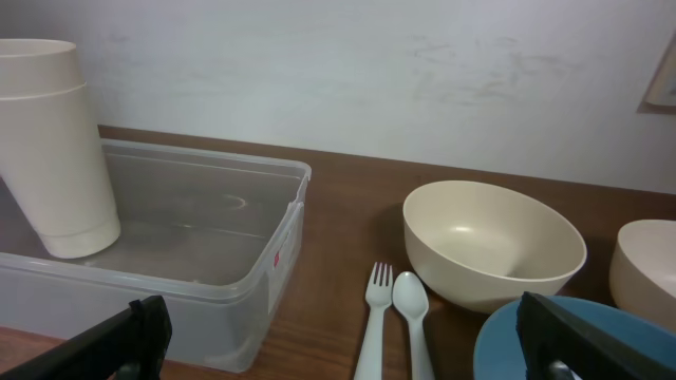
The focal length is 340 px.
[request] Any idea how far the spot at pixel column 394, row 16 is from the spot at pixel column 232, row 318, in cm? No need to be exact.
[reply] Around 48 centimetres.
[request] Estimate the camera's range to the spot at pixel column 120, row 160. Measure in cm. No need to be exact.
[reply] 38 centimetres from the camera.
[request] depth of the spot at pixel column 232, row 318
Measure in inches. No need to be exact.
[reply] Somewhere near 9 inches.
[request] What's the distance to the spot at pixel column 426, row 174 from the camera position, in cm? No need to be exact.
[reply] I'd estimate 58 centimetres.
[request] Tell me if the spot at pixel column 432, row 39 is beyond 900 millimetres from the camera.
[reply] No.
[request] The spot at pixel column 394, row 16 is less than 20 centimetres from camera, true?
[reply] No.
